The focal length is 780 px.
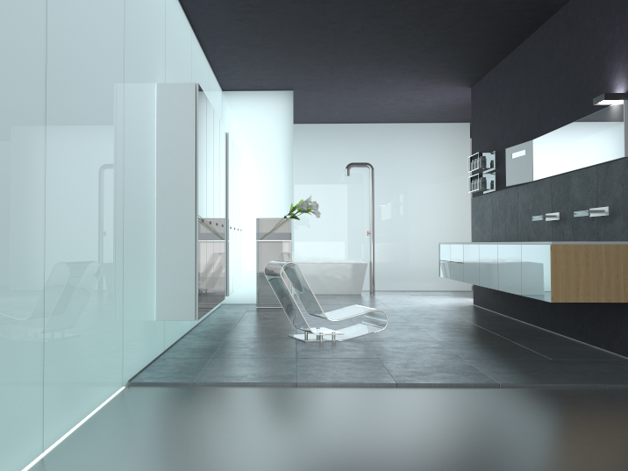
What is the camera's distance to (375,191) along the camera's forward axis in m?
17.6

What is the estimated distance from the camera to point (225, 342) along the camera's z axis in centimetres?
841

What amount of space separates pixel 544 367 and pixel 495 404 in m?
1.66

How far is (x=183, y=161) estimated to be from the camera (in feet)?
23.5

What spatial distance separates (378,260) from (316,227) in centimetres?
158

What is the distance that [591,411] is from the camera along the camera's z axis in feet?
17.0

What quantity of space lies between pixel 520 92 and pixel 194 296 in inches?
233

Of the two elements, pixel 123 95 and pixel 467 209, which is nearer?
pixel 123 95

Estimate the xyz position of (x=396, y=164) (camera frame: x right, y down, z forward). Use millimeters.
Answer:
(1833, -1598, 17566)

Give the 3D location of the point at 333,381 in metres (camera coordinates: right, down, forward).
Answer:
(0.15, 1.13, 6.10)

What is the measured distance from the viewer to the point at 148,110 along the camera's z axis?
6.81m

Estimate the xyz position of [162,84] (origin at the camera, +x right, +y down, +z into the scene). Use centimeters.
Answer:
(-141, -141, 717)

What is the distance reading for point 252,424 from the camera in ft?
15.4

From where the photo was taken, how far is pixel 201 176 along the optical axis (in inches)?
291

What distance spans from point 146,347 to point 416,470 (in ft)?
11.6

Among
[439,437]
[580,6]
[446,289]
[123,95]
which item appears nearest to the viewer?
[439,437]

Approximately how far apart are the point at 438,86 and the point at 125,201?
346 inches

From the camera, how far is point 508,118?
11406 millimetres

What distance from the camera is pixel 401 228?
17.6 meters

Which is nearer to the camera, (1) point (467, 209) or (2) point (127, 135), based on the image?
(2) point (127, 135)

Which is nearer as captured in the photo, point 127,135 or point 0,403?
point 0,403

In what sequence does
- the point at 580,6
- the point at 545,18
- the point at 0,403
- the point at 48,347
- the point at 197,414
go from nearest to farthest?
the point at 0,403 → the point at 48,347 → the point at 197,414 → the point at 580,6 → the point at 545,18

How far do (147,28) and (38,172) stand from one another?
3271 millimetres
